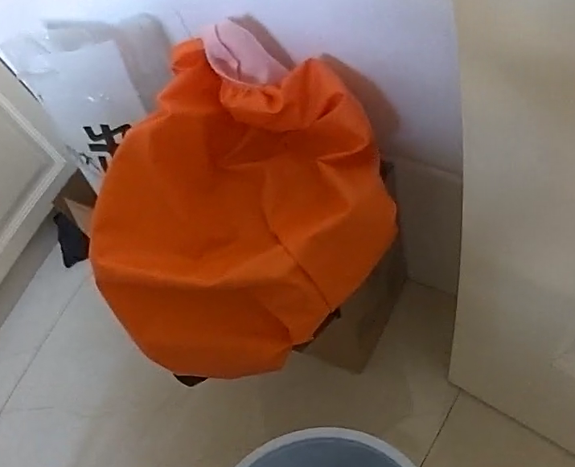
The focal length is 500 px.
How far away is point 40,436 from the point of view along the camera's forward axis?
0.834m

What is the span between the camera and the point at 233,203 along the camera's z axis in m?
0.538

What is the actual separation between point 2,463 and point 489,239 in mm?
976

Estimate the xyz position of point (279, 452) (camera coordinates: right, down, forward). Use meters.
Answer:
(-0.004, 0.227, 0.484)

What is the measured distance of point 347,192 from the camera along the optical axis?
47.4 cm

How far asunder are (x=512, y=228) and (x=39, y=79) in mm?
602

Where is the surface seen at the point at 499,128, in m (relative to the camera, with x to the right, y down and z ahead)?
(0.135, -0.072, 0.293)

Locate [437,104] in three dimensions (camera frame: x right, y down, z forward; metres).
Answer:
(0.152, -0.134, 0.478)

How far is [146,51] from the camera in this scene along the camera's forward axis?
575mm

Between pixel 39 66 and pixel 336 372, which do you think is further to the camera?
pixel 336 372

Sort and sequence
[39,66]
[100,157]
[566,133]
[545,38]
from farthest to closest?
1. [100,157]
2. [39,66]
3. [566,133]
4. [545,38]

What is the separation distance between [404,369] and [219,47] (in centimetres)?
53.4

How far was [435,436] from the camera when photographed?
0.673m

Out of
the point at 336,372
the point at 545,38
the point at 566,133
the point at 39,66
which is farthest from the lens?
the point at 336,372

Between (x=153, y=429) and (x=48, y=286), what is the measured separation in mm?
470

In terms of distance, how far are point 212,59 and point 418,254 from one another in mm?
419

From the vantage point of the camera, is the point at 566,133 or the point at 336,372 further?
the point at 336,372

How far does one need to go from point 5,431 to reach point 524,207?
3.338ft

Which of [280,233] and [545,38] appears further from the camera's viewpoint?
[280,233]

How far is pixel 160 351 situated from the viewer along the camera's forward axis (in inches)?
20.81

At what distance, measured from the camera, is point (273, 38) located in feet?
1.700

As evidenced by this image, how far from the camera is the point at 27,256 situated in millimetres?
1049

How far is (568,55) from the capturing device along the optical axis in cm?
21.9
